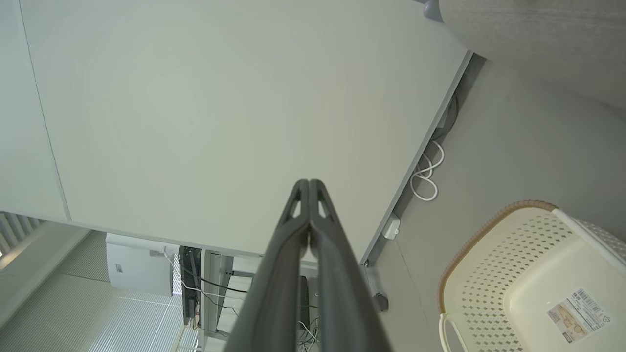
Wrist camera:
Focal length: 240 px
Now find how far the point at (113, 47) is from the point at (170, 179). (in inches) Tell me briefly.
The point at (170, 179) and the point at (113, 47) sit about 15.8 inches from each other.
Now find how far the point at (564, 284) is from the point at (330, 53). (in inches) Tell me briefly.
The point at (330, 53) and the point at (564, 284) sit about 26.8 inches from each other.
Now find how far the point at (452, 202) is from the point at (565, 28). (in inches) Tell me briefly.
The point at (565, 28) and the point at (452, 202) sit about 23.3 inches from each other.
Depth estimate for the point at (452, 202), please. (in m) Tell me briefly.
The depth of the point at (452, 202) is 0.693 metres.
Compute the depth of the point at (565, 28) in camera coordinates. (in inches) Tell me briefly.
The camera sees the point at (565, 28) at a depth of 7.0 inches.
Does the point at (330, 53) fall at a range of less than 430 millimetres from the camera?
No.
